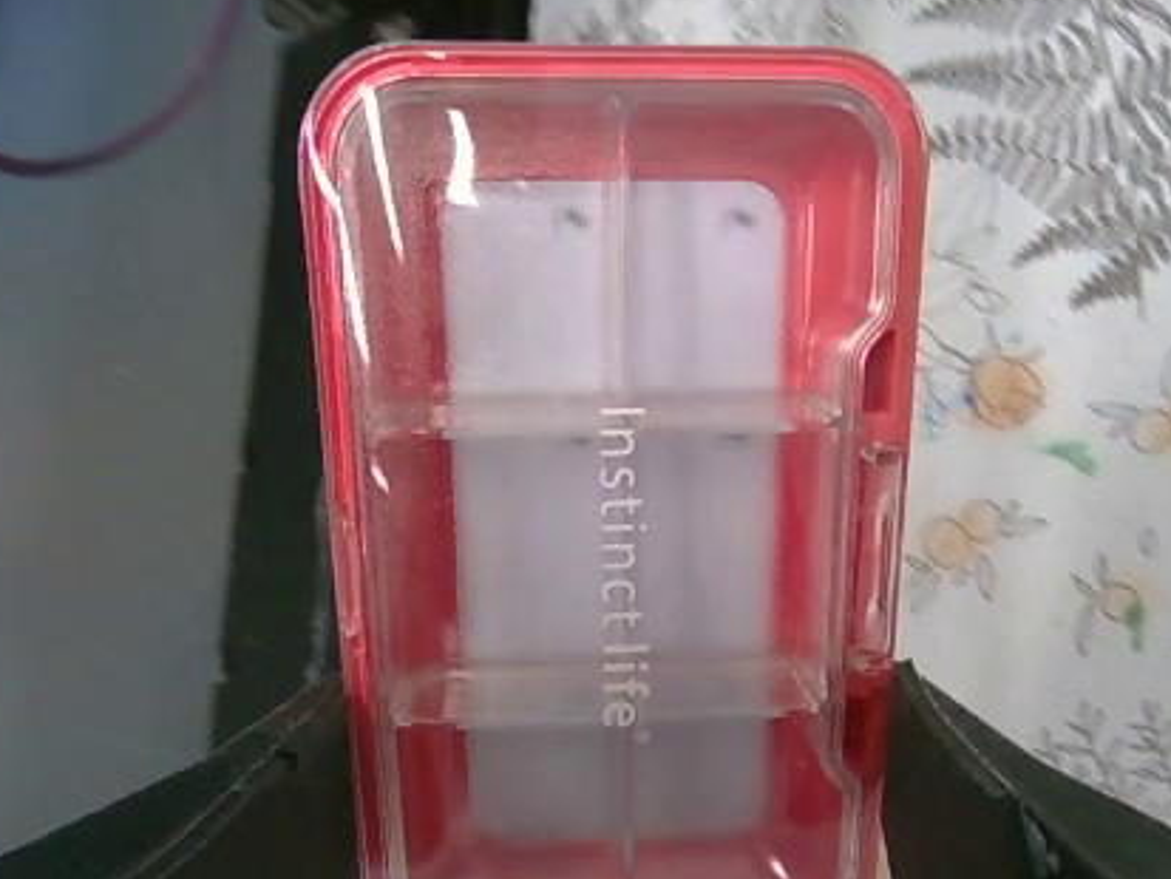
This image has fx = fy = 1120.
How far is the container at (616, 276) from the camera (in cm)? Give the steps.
True size ≈ 6.6 cm
Opposite edges: (330, 514), (900, 514)
Size in pixels = 900 - 330 = 570 px
Distance from the camera = focal length × true size / size in pixels = 1120 × 6.6 / 570 = 13.0 cm
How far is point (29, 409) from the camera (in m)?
0.527
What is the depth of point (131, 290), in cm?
49.4
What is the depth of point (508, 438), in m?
0.127
